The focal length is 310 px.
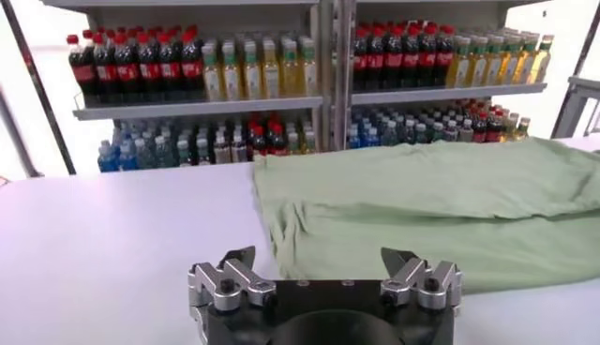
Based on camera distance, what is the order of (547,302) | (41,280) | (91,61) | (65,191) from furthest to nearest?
(91,61)
(65,191)
(41,280)
(547,302)

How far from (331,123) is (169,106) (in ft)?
1.94

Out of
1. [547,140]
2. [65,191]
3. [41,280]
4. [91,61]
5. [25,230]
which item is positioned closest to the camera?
[41,280]

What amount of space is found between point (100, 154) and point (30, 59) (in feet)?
1.19

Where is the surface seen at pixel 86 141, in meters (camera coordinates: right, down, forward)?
(-1.151, -0.196, 1.653)

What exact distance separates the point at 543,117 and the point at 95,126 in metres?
2.75

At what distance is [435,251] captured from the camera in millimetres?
315

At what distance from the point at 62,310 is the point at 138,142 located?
1.02 m

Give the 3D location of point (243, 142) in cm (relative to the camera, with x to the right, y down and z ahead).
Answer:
(-22.3, -13.5, 121.8)

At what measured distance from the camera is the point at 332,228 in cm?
35.3

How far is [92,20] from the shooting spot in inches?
49.21

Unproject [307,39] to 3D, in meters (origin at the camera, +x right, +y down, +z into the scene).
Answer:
(0.025, -0.505, 1.133)

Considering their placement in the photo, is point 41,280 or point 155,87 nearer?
point 41,280

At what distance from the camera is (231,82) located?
1.12m

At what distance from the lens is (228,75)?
1106mm

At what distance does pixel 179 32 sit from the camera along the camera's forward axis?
1153mm

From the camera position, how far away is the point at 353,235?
13.41 inches

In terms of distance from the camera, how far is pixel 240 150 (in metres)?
1.22

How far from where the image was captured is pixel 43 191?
426mm

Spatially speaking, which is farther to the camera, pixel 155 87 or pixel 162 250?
pixel 155 87

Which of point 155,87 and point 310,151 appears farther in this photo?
point 310,151

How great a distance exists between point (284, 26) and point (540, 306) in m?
1.38

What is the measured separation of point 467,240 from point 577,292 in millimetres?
94
